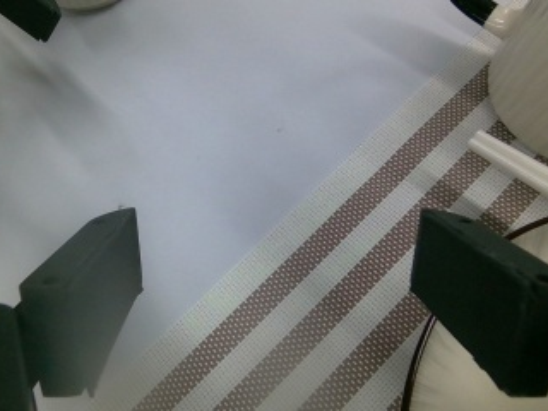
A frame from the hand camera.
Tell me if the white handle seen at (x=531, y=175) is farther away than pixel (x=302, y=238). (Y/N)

N

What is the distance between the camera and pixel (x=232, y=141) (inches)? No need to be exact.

Its depth is about 8 inches.

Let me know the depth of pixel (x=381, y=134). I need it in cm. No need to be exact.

Depth: 19 centimetres.

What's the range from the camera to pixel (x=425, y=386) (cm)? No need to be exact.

Around 13 centimetres.

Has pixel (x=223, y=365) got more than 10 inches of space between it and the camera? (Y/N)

N

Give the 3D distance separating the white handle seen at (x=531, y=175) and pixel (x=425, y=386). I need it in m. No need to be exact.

0.08 metres or so.

